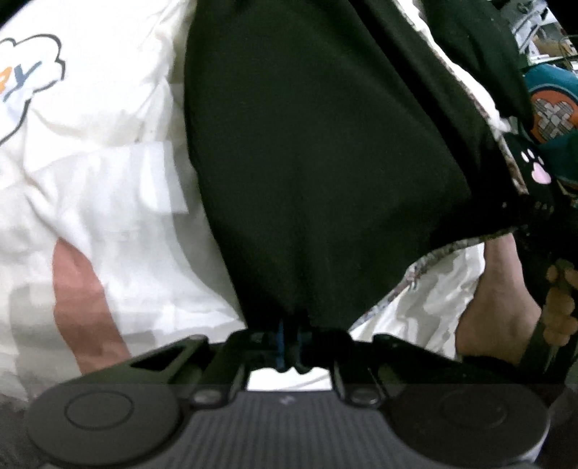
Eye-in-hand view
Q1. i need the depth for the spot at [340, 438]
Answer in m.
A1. 0.046 m

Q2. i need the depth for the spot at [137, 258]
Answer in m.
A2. 0.125 m

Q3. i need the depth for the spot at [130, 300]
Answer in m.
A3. 0.124 m

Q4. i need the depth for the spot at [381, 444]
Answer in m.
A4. 0.042 m

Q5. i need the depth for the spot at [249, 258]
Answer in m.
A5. 0.137 m

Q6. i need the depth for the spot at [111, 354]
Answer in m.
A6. 0.120 m

